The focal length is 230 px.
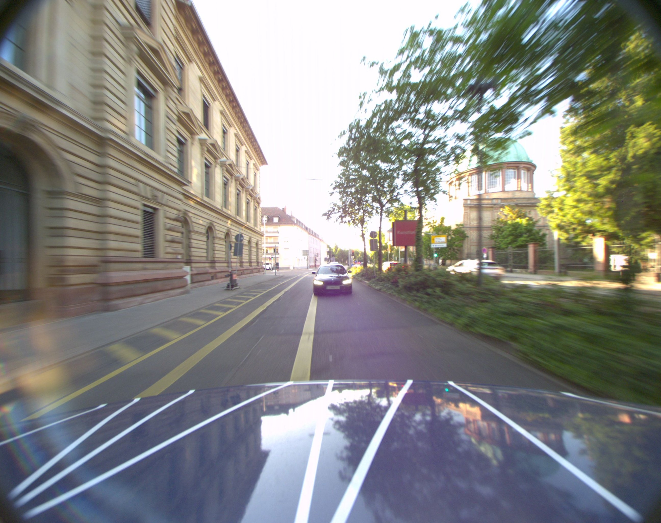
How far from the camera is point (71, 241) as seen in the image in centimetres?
670

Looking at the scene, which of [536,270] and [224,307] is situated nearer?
[224,307]

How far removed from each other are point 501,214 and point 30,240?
3922 cm

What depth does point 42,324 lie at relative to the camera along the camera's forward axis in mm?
6307

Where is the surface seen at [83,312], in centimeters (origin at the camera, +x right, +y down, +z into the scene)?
(-744, 145, 695)

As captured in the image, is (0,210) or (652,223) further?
(652,223)

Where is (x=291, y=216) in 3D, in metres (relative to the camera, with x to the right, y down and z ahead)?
(-10.55, -12.62, 61.44)

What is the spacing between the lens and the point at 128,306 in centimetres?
814

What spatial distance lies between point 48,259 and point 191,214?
845cm

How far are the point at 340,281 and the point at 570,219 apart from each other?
59.5 ft

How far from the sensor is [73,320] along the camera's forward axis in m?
6.67

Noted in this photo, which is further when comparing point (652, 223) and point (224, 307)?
point (652, 223)

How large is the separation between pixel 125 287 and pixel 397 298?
9899mm

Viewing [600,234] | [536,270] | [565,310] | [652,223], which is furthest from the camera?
[536,270]

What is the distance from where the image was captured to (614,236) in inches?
682

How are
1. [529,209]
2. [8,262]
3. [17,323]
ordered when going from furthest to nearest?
[529,209], [8,262], [17,323]

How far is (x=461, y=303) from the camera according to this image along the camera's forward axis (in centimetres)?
628

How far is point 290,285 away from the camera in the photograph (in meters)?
17.5

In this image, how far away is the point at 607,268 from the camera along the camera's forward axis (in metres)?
17.3

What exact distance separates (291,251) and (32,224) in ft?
172

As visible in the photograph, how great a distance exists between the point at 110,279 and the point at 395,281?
1066cm

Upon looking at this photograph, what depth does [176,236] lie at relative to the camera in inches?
446

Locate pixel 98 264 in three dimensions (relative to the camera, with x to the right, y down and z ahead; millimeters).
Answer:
(-7433, 8, 7388)
